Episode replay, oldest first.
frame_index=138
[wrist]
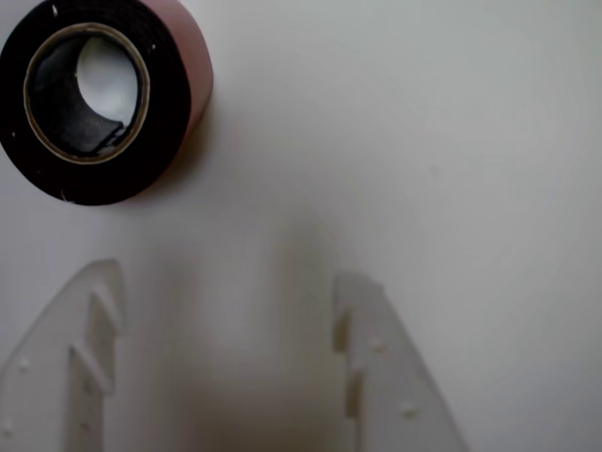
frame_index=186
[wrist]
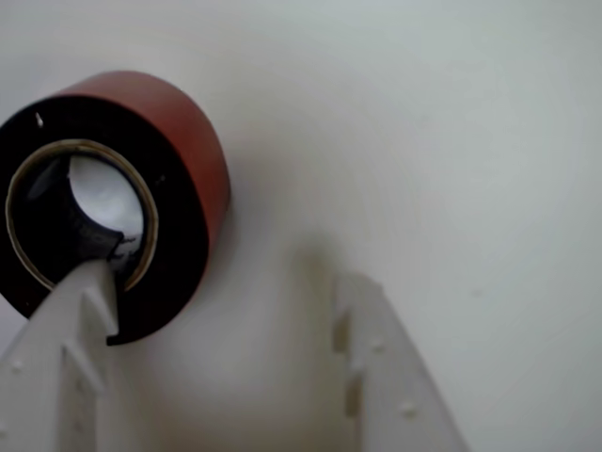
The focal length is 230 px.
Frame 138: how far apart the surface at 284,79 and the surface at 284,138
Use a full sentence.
The surface at 284,79 and the surface at 284,138 sit about 0.026 m from each other.
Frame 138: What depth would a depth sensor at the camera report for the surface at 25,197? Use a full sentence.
As far as I can tell, the surface at 25,197 is 0.117 m from the camera.
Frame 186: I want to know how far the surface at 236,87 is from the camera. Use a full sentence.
From the lens, the surface at 236,87 is about 0.102 m away.
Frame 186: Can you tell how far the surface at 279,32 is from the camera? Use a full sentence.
The surface at 279,32 appears at a camera distance of 0.098 m.
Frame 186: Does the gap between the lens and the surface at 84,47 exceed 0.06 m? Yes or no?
Yes
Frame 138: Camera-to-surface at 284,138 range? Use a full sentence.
The estimated depth of the surface at 284,138 from the camera is 0.115 m.
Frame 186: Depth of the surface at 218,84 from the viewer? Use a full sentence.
The camera is separated from the surface at 218,84 by 0.101 m.
